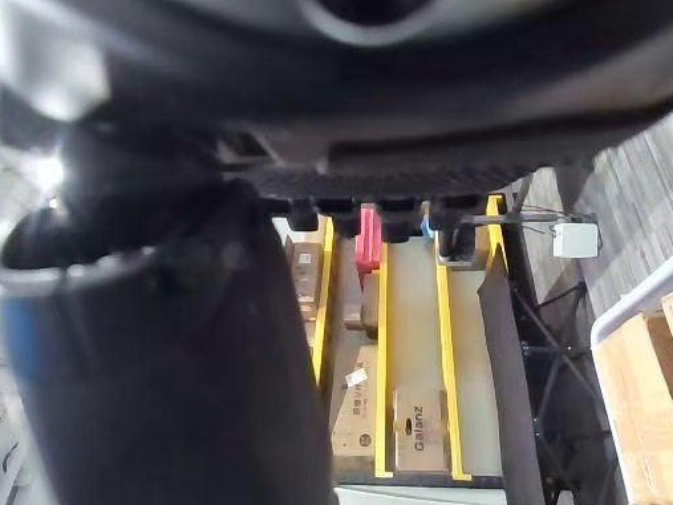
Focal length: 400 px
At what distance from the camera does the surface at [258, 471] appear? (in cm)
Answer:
6.0 centimeters.
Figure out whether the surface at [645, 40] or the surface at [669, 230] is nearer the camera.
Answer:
The surface at [645, 40].
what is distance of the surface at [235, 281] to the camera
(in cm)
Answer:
5.5 centimeters.
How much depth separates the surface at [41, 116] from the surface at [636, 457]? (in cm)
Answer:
42.8 centimeters.
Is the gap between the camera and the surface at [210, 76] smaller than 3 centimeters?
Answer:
Nope.
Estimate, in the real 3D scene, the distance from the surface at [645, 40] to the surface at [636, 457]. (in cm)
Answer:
60.9 centimeters.
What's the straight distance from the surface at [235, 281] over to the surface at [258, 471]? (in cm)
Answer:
3.0 centimeters.
